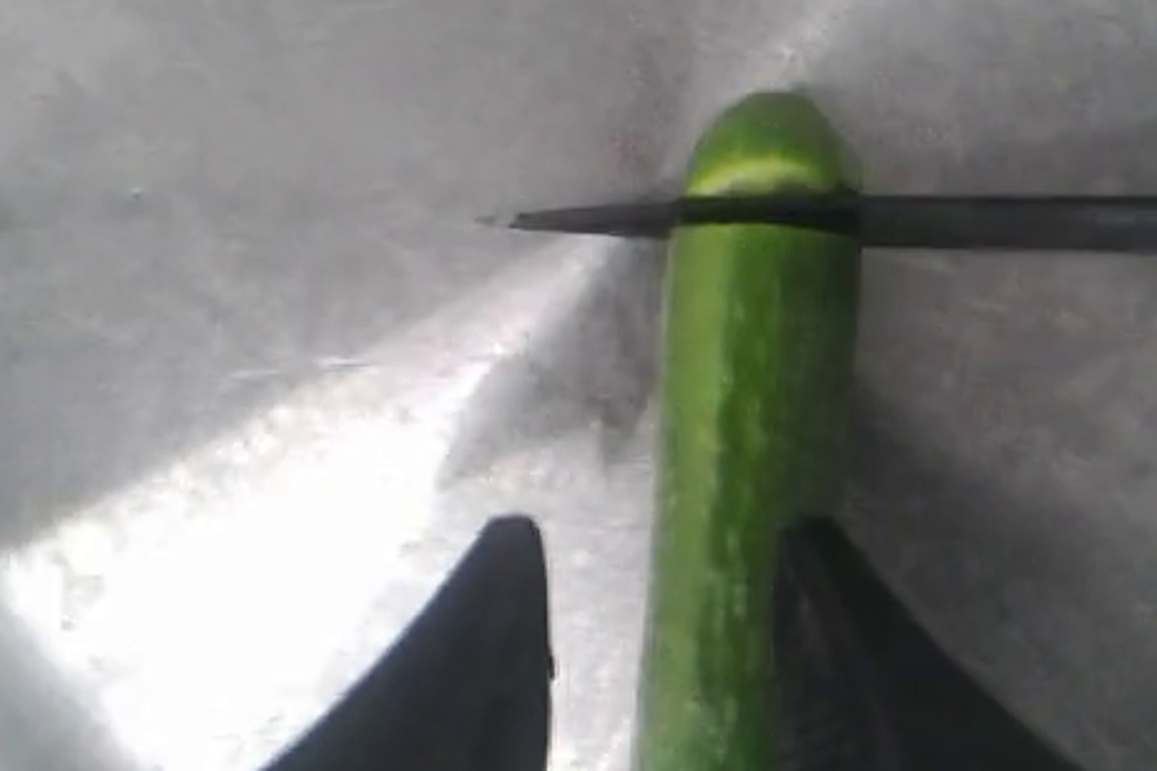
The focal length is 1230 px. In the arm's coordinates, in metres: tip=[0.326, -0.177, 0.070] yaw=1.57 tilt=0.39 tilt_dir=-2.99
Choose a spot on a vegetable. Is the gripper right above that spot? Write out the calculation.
Vegetable: at (759, 310)
Going straight down, the gripper lands at: (678, 529)
Offset right in the image ≈ 0.010 m
Offset up in the image ≈ 0.029 m
Image right, in the arm's axes = (cos(yaw), sin(yaw)) = (cos(1.57), sin(1.57)) = (0.001, 1.000)
Image up, in the arm's axes = (-sin(yaw), cos(yaw)) = (-1.000, 0.001)
Move = offset right × image right + offset up × image up = 0.010 × (0.001, 1.000) + 0.029 × (-1.000, 0.001) = (-0.029, 0.010) m
New position = tip + move = (0.326, -0.177) + (-0.029, 0.010) = (0.297, -0.167) m
Distance to move = √((-0.029)² + 0.010²) = 0.031 m
Lined up (within 0.02 m)? 0.031 ≥ 0.02, so no
